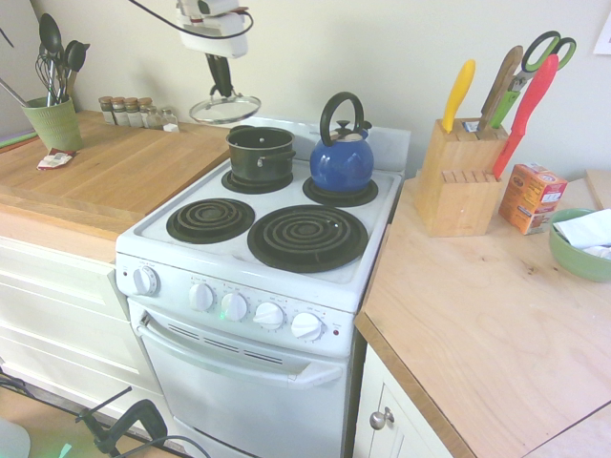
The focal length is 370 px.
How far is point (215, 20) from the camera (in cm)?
69.2
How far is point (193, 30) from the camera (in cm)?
78.2
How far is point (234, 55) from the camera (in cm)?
72.5
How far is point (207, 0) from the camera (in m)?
0.680
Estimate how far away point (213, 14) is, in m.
0.679
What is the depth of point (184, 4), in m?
0.705
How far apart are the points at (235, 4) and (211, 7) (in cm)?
4.9
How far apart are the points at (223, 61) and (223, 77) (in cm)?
3.4
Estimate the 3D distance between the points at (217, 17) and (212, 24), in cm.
2.4
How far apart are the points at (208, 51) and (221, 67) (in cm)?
4.0
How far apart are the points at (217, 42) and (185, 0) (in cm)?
8.6
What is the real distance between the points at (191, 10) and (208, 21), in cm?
3.8
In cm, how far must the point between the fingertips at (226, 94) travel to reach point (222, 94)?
1.0
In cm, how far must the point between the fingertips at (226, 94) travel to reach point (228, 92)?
1.3
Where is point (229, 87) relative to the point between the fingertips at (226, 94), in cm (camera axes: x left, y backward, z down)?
-1.0, 1.6, -1.1
